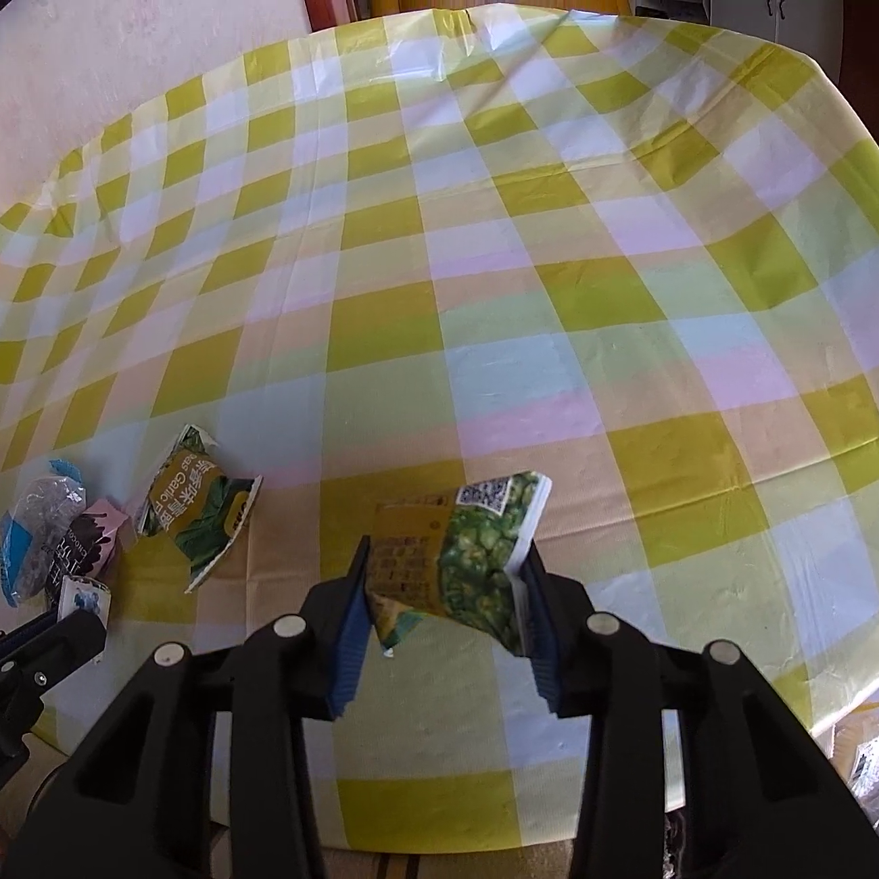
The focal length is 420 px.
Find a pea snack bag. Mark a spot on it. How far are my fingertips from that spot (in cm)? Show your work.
Where the fingertips would meet: pixel (451, 560), depth ≈ 12.9 cm
Pea snack bag: pixel (447, 554), depth ≈ 9.3 cm
Ahead = object depth - fingertip depth = 9.3 - 12.9 = -3.6 cm
Right of the fingertips ≈ -0.1 cm
Down from the fingertips ≈ -1.2 cm
Total distance = √(ahead² + right² + down²) = √((-3.6)² + (-0.1)² + (-1.2)²) = 3.8 cm
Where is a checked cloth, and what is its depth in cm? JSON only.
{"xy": [627, 260], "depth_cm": 20.4}
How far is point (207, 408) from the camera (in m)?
0.19
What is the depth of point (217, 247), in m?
0.28
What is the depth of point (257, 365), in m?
0.20
